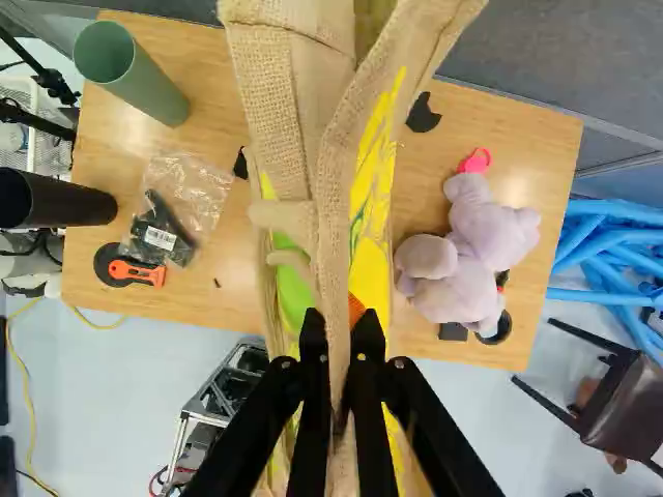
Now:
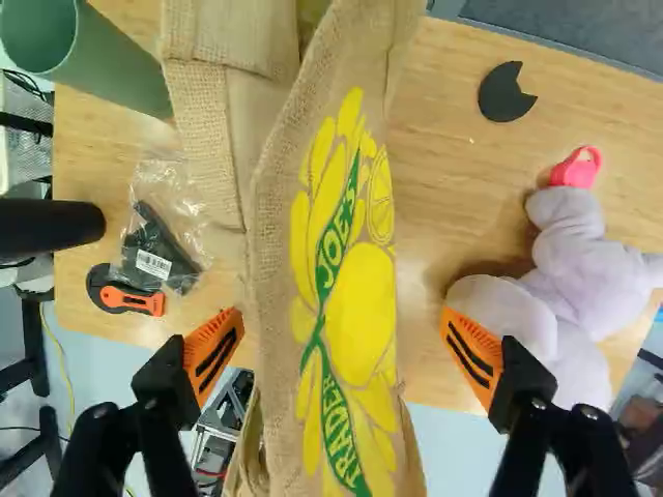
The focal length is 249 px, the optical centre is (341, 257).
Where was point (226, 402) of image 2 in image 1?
[208, 394]
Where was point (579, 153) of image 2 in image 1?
[475, 152]
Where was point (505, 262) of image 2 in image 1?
[432, 231]
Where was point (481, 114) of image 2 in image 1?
[407, 126]
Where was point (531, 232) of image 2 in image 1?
[447, 207]
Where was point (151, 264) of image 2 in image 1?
[159, 238]
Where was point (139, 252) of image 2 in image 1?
[148, 228]
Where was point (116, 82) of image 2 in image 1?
[149, 95]
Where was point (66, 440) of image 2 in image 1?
[25, 475]
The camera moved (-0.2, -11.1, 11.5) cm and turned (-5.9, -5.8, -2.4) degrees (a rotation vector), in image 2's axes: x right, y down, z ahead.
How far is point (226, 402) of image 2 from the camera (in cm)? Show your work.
In image 1: (208, 394)
Lens distortion: small
Without the rotation = (208, 394) rotated by (5.9, 5.8, 2.4) degrees = (240, 352)
Disparity in y = 352 − 402 = -50 px
Pixels from centre = 352 − 257 = 95 px
Depth = (focal length × move down − pixels from centre × move ahead) ÷ disparity = (249 × (-11.1) − 95 × 11.5) ÷ (-50) = (-2763.9 − 1092.5) ÷ (-50) = -3856.4 ÷ (-50) = 77.1 cm
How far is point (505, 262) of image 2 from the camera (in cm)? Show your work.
In image 1: (432, 231)
Lens distortion: small
Without the rotation = (432, 231) rotated by (5.9, 5.8, 2.4) degrees = (465, 208)
Disparity in y = 208 − 262 = -54 px
Pixels from centre = 208 − 257 = -49 px
Depth = (focal length × move down − pixels from centre × move ahead) ÷ disparity = (249 × (-11.1) − (-49) × 11.5) ÷ (-54) = (-2763.9 − (-563.5)) ÷ (-54) = -2200.4 ÷ (-54) = 40.7 cm
